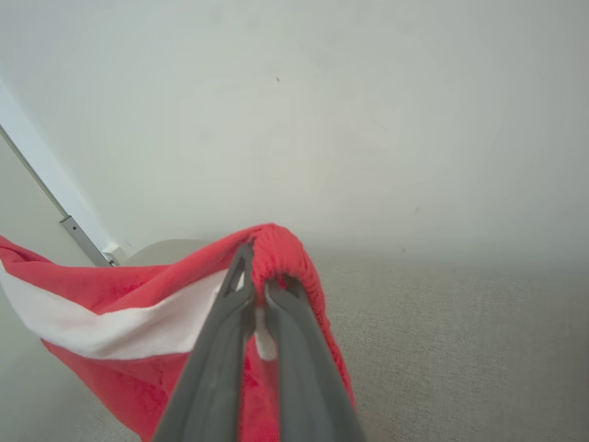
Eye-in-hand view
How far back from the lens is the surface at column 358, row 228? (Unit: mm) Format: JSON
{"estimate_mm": 584}

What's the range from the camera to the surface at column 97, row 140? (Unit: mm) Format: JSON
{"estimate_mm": 740}

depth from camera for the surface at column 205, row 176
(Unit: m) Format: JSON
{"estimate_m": 0.706}

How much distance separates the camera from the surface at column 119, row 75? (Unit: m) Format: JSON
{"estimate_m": 0.648}

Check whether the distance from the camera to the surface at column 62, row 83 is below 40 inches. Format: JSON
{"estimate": true}

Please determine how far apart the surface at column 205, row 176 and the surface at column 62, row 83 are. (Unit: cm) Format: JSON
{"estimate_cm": 40.9}

